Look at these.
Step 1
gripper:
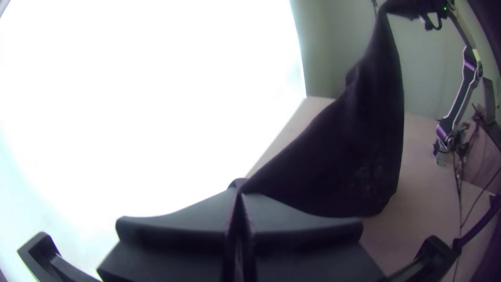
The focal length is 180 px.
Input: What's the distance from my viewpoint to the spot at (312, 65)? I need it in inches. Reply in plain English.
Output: 46.4 in or so.
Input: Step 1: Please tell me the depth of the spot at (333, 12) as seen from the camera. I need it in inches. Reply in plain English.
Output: 46.5 in, roughly.
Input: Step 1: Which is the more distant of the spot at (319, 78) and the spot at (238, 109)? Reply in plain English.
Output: I think the spot at (319, 78).
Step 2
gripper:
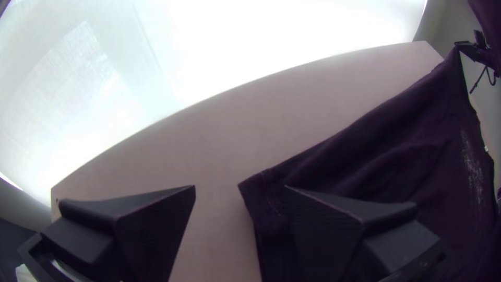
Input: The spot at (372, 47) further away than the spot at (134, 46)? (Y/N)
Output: Y.
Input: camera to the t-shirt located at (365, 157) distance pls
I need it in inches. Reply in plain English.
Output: I'd estimate 5.3 in.
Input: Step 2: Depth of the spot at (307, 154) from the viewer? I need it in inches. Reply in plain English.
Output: Somewhere near 5.5 in.
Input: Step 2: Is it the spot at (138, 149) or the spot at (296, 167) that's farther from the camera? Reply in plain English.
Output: It would be the spot at (138, 149).
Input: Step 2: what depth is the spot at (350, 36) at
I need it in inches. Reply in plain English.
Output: About 12.5 in.
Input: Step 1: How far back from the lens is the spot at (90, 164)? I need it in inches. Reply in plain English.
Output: About 12.2 in from the camera.
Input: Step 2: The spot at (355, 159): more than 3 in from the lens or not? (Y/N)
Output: Y.
